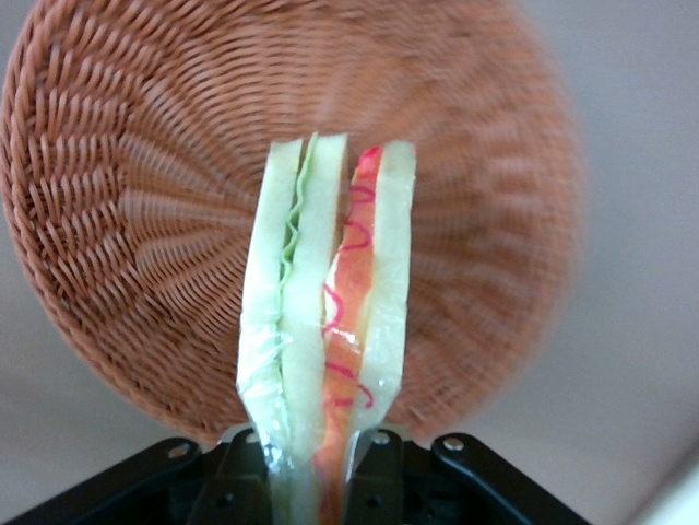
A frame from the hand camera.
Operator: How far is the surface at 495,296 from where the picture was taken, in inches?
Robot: Roughly 9.3 in from the viewpoint.
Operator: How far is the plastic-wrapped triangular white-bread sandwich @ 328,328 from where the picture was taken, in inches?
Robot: Roughly 4.4 in from the viewpoint.
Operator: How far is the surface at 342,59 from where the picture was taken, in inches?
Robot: Roughly 8.9 in from the viewpoint.
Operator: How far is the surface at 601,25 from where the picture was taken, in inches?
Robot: Roughly 8.5 in from the viewpoint.
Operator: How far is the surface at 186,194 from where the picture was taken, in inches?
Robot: Roughly 10.1 in from the viewpoint.
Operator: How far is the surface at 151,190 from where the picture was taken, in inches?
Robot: Roughly 10.1 in from the viewpoint.
